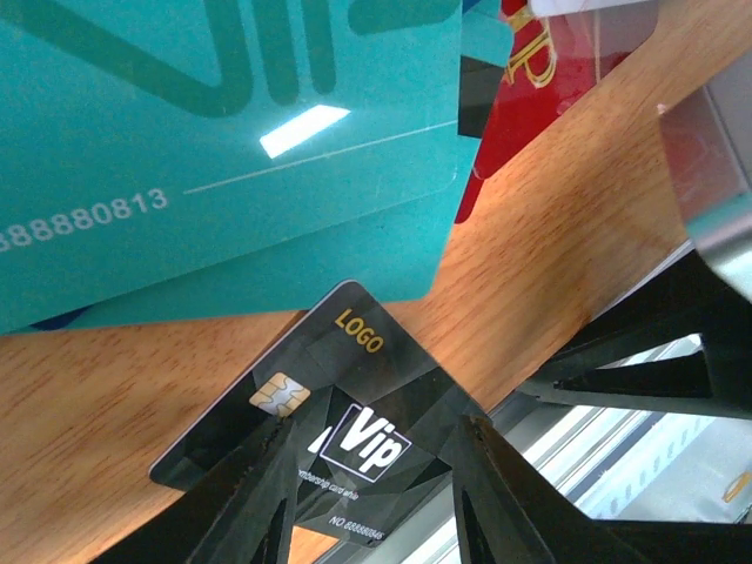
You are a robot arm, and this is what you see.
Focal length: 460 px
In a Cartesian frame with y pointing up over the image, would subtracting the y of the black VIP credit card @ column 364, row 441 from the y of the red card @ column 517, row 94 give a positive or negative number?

positive

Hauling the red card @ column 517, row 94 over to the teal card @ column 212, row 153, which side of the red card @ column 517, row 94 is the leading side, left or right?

left

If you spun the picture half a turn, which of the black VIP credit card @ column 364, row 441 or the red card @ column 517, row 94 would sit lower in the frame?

the red card

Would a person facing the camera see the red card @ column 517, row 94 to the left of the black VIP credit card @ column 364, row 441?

yes

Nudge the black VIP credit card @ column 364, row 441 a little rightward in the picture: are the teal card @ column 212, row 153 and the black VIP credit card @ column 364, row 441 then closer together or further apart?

further apart

